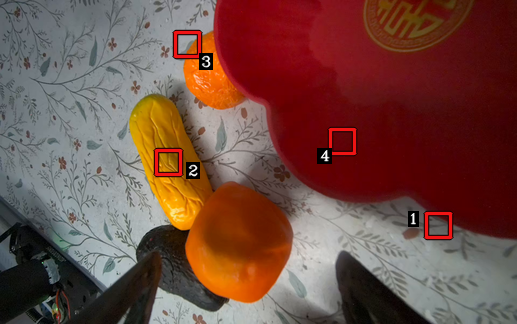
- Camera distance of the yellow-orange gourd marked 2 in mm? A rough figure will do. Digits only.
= 156
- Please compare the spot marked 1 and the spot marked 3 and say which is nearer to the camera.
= spot marked 1
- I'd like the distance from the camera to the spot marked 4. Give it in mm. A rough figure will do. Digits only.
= 120
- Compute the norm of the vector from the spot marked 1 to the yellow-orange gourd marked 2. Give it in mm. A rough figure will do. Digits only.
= 209
